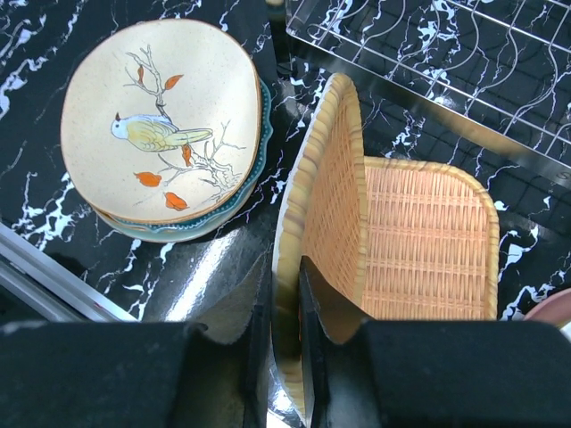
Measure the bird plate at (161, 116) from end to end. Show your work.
Physical span ≈ 19.7 cm
Opposite edges: (161, 20), (161, 223)
Span in pixels = 223 − 20 = 203 px
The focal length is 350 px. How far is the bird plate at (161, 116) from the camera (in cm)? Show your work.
Depth = focal length × physical span / span in pixels = 350 × 19.7 / 203 = 34.0 cm
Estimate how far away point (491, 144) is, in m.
0.30
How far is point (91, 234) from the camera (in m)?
0.38
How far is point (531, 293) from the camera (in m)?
0.33
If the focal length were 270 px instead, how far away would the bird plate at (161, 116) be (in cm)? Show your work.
Depth = focal length × physical span / span in pixels = 270 × 19.7 / 203 = 26.2 cm
